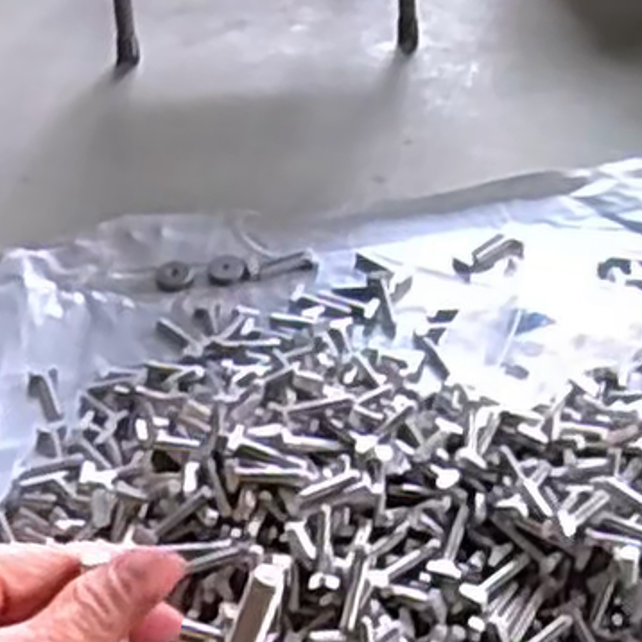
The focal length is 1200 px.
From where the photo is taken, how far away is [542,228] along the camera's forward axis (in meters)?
1.08

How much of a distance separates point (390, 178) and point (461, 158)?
0.250ft

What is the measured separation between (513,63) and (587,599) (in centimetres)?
69.2

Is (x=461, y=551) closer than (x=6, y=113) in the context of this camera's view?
Yes

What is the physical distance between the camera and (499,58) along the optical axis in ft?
4.27

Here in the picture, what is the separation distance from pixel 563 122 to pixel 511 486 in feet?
1.69

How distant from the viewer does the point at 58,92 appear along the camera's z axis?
4.264ft

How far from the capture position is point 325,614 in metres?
0.75

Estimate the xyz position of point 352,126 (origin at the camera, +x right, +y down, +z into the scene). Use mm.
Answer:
(32, -197, 1212)

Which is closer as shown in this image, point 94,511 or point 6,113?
point 94,511

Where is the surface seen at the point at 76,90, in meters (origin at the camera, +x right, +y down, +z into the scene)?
(-0.261, -0.247, 1.300)

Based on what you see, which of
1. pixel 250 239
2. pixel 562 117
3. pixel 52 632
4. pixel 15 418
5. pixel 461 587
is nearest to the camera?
pixel 52 632

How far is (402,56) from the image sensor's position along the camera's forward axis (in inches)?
51.72

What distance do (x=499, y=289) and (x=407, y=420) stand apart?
222 millimetres

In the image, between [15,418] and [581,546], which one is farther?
[15,418]

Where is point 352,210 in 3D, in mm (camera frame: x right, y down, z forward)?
(29, -103, 1113)

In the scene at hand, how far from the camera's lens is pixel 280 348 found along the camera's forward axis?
939mm

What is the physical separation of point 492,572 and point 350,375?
199 mm

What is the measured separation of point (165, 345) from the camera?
100.7cm

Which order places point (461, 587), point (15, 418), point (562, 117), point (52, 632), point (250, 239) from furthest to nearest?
1. point (562, 117)
2. point (250, 239)
3. point (15, 418)
4. point (461, 587)
5. point (52, 632)

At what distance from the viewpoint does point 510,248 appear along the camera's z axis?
106.8 centimetres

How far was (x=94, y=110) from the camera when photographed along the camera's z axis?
1.25 metres

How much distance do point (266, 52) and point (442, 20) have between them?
0.20 m
